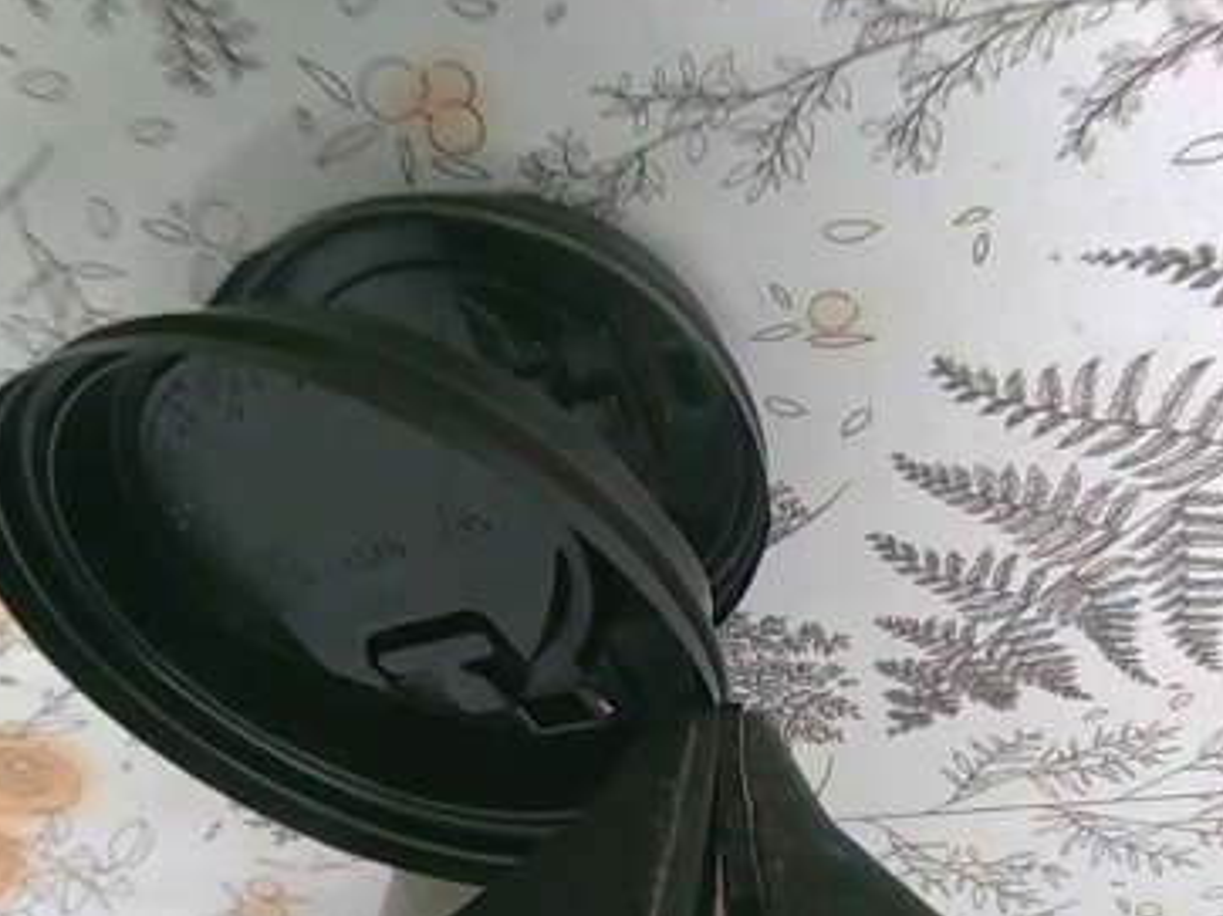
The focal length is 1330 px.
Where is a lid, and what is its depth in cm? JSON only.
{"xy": [302, 522], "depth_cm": 16.0}
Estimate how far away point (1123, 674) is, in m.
0.260
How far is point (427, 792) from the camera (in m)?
0.176
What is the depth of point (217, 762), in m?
0.173
